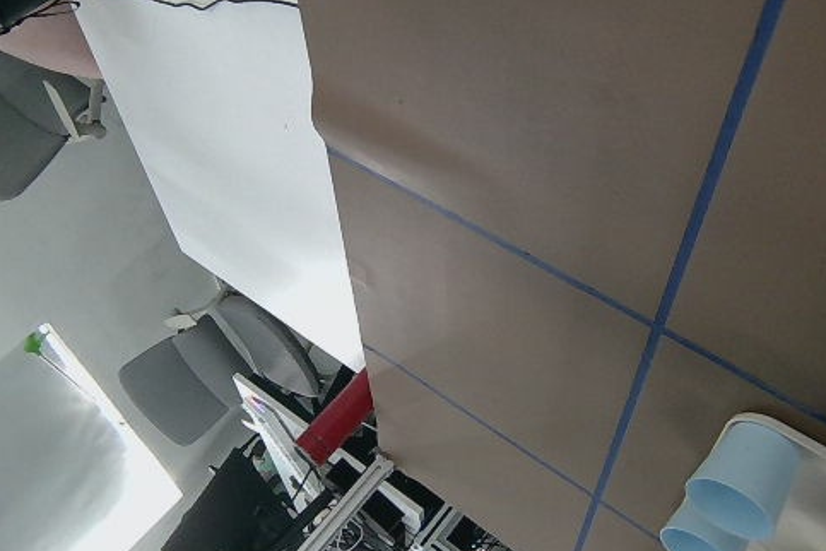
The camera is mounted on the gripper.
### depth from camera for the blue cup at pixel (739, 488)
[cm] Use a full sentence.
The z-distance from the camera to the blue cup at pixel (739, 488) is 63.9 cm.

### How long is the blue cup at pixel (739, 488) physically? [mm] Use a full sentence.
From one end to the other, the blue cup at pixel (739, 488) is roughly 97 mm.

